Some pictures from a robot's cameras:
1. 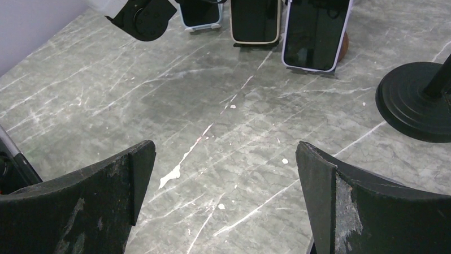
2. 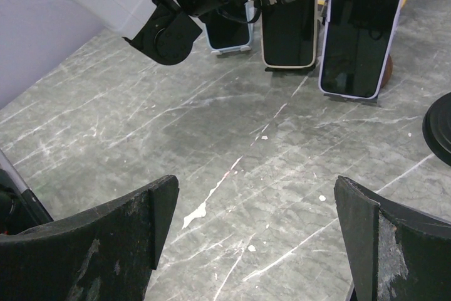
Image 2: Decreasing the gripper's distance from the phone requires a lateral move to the right.
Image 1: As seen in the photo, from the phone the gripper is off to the left.
